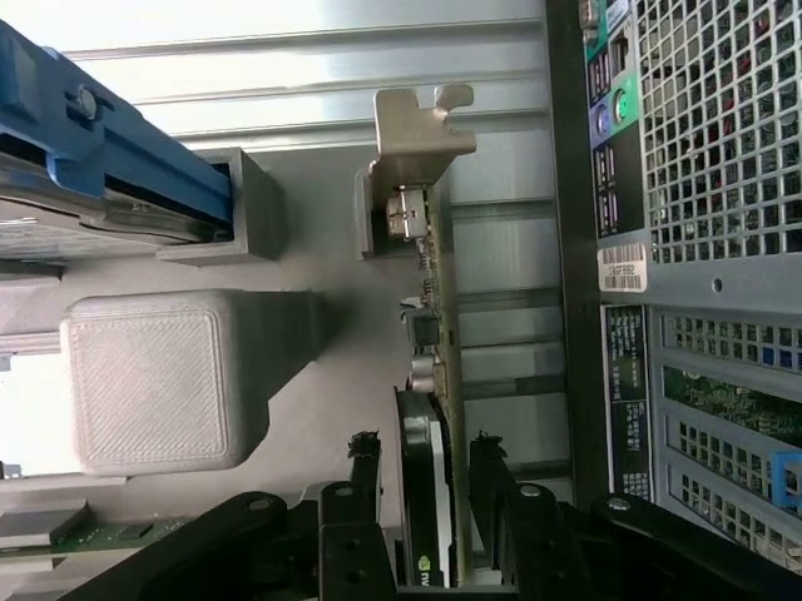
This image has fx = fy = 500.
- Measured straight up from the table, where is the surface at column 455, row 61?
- 0 millimeters
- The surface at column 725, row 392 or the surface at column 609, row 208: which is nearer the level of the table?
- the surface at column 609, row 208
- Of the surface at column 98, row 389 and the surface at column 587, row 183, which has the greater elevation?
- the surface at column 98, row 389
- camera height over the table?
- 219 millimeters
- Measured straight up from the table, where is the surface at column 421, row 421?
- 73 millimeters
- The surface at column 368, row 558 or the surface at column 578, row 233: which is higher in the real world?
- the surface at column 368, row 558
